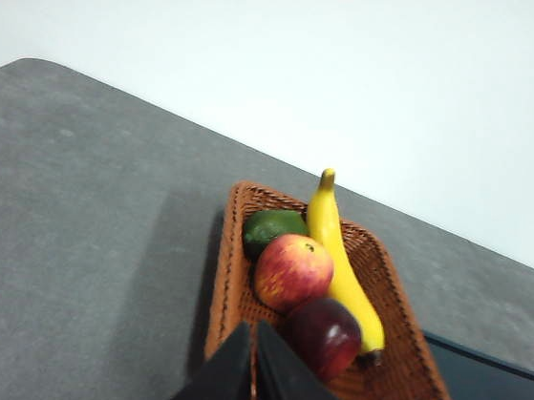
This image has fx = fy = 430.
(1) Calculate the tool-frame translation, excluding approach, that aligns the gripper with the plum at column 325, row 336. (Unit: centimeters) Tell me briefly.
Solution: Move 5.3 centimeters right and 11.8 centimeters down.
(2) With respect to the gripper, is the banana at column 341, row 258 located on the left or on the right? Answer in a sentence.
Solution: Compared with the jaws, the banana at column 341, row 258 is off to the right.
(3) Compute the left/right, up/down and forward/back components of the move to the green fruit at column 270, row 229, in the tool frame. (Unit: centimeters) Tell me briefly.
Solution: It's 1.6 centimeters right, 8.0 centimeters down and 30.0 centimeters forward.
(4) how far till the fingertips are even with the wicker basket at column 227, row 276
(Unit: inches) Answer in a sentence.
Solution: Depth-wise, along the approach, the wicker basket at column 227, row 276 lies in front of the fingers by 7.8 inches.
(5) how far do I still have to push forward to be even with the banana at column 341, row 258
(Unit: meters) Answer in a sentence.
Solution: Along the gripper's pointing direction, the banana at column 341, row 258 lies ahead of the fingertips by 0.304 meters.
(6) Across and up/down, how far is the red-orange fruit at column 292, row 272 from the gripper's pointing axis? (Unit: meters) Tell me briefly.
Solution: You'd move 0.033 meters right and 0.095 meters down.
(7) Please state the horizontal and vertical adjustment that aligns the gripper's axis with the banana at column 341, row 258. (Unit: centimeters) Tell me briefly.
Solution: Go 8.9 centimeters right and 11.3 centimeters down.
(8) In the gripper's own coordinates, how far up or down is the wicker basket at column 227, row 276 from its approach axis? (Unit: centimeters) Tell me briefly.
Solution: It's 8.1 centimeters down in the gripper's frame.
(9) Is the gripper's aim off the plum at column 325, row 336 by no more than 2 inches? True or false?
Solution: False.
